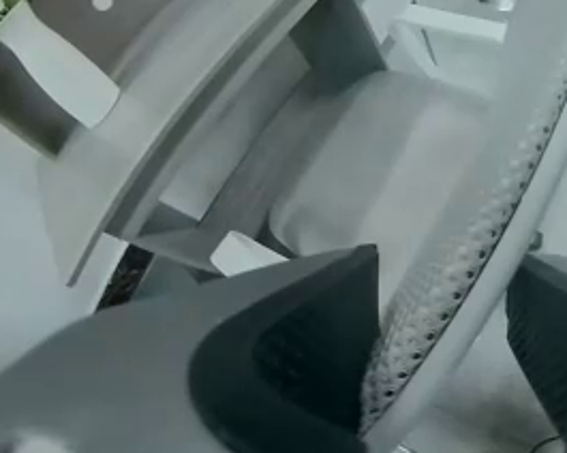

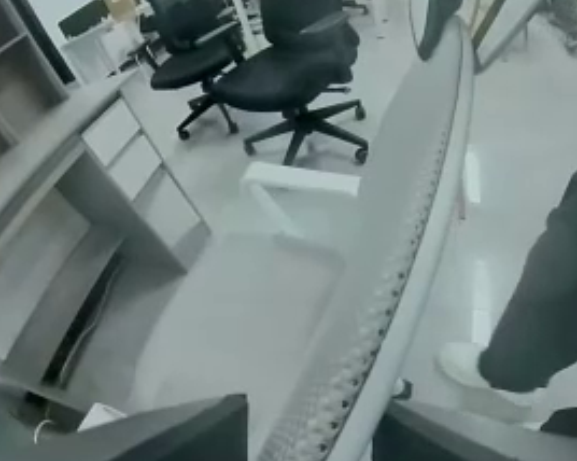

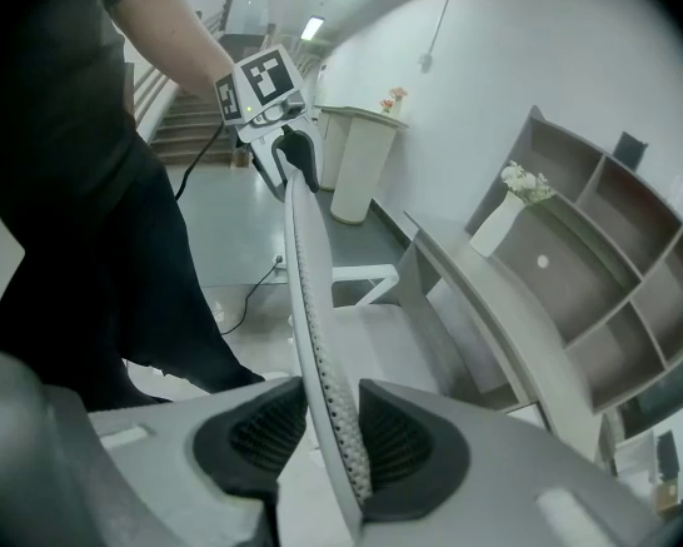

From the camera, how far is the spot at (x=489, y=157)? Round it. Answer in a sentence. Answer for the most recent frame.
Along the camera's viewing axis, the spot at (x=489, y=157) is 74 cm out.
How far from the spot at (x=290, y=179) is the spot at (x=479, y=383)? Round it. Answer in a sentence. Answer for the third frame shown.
Taking depth into account, the spot at (x=479, y=383) and the spot at (x=290, y=179) are 108 cm apart.
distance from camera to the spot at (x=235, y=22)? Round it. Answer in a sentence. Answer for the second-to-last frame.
The spot at (x=235, y=22) has a depth from the camera of 137 cm.
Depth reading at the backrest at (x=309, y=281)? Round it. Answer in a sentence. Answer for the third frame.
The camera is separated from the backrest at (x=309, y=281) by 12 cm.
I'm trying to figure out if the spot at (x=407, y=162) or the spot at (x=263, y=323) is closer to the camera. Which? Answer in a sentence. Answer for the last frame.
Of the spot at (x=407, y=162) and the spot at (x=263, y=323), the shallower in depth is the spot at (x=263, y=323).
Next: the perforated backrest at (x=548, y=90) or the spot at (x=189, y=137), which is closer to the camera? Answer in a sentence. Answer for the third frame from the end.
Comparing the perforated backrest at (x=548, y=90) and the spot at (x=189, y=137), the smaller distance from the camera belongs to the perforated backrest at (x=548, y=90).
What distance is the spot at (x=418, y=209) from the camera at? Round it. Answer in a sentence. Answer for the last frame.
The depth of the spot at (x=418, y=209) is 125 cm.
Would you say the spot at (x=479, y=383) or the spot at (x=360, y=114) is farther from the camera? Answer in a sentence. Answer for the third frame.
Of the spot at (x=479, y=383) and the spot at (x=360, y=114), the more distant from the viewpoint is the spot at (x=360, y=114).
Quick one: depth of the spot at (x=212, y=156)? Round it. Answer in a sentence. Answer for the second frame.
As far as I can tell, the spot at (x=212, y=156) is 185 cm from the camera.
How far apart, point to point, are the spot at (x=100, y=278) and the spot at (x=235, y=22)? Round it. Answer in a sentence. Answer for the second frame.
The vector from the spot at (x=100, y=278) to the spot at (x=235, y=22) has a length of 133 cm.
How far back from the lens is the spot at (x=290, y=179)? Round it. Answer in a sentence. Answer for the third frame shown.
Seen from the camera, the spot at (x=290, y=179) lies at a depth of 26 cm.
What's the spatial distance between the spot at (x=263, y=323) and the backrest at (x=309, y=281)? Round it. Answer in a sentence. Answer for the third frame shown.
The distance of the spot at (x=263, y=323) from the backrest at (x=309, y=281) is about 100 cm.
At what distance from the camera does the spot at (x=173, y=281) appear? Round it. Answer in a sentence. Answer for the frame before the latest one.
In camera coordinates, the spot at (x=173, y=281) has a depth of 131 cm.
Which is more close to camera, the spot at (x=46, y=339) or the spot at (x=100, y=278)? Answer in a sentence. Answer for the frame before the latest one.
In the depth comparison of the spot at (x=46, y=339) and the spot at (x=100, y=278), the closer one is the spot at (x=46, y=339).
